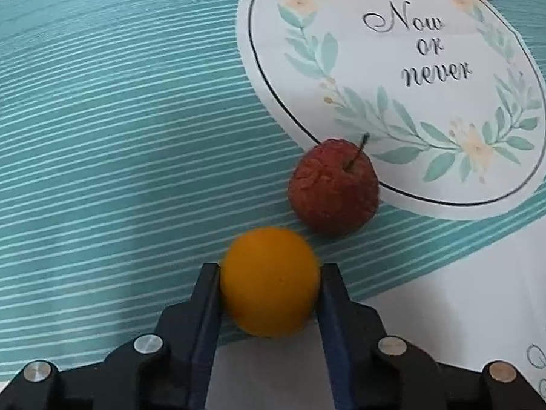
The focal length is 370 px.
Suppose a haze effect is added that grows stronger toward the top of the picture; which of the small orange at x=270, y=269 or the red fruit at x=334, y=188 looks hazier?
the red fruit
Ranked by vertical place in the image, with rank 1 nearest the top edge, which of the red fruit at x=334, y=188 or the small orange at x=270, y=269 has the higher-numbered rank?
the small orange
